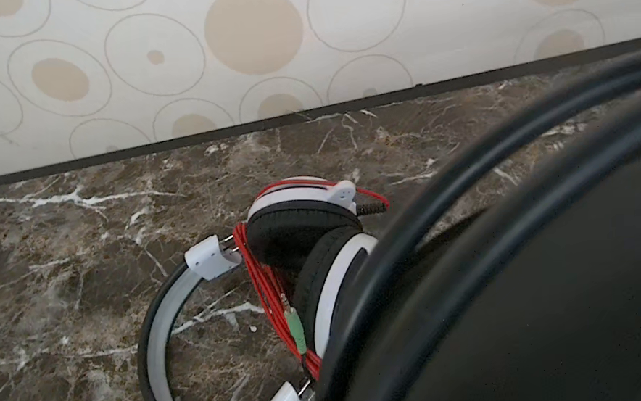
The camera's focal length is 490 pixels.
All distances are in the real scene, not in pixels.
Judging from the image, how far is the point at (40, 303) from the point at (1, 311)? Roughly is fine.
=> ~4 centimeters
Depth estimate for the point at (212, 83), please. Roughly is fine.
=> ~56 centimeters
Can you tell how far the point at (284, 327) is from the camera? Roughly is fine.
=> ~38 centimeters
